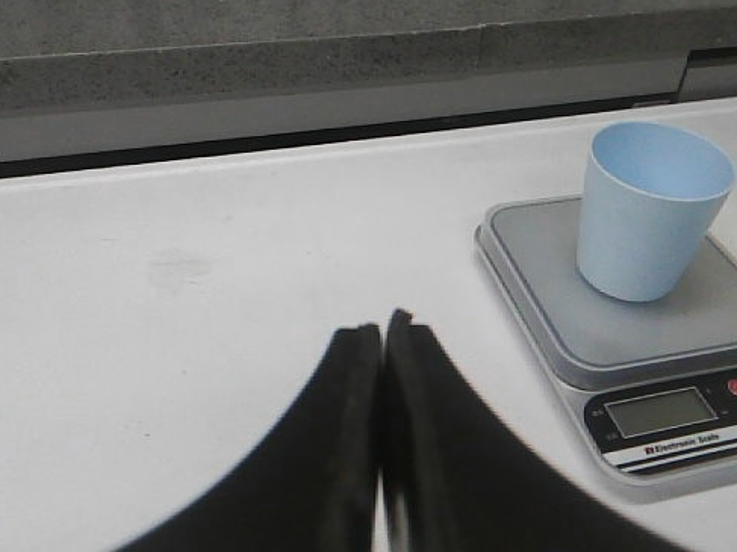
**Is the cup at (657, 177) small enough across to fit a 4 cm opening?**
Nope.

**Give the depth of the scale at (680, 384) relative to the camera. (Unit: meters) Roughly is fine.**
I'd say 0.40 m.

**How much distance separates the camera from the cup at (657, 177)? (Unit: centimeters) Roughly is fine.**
It's 43 cm away.

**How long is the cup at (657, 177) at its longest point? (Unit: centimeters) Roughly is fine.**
10 cm.

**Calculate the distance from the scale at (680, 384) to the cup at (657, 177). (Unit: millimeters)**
I get 115 mm.

